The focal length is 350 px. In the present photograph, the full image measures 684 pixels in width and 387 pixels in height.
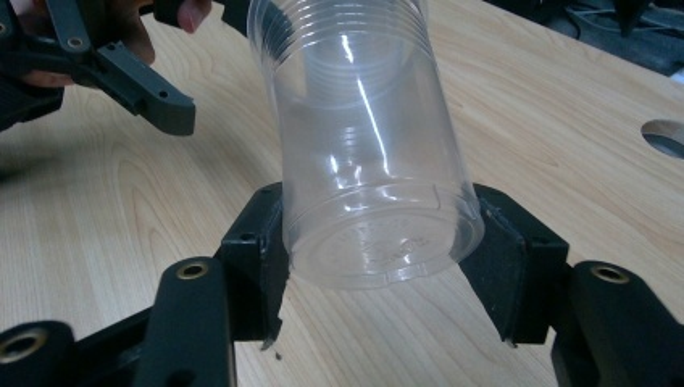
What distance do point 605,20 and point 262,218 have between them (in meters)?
2.123

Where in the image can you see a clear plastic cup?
[363, 121]

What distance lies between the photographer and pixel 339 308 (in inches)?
8.49

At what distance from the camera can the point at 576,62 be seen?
1.217 ft

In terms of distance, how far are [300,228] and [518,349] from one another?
181mm

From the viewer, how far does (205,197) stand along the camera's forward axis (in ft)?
0.902

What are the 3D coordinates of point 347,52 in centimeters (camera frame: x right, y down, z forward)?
(0.2, -3.4, 8.5)

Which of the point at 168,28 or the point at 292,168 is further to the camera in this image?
the point at 168,28

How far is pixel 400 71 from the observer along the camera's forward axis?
84 millimetres

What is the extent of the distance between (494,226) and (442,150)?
21 millimetres

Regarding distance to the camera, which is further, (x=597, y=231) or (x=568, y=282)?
(x=597, y=231)

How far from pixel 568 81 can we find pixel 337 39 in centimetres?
35.8

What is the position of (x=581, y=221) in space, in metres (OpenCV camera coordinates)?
(0.171, 0.020, 0.247)

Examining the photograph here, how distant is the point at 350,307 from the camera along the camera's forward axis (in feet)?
0.708

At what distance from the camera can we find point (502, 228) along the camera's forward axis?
0.078m

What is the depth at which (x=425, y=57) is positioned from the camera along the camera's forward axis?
9.1 centimetres

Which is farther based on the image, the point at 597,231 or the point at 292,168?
the point at 597,231

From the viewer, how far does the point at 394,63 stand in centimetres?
8.4
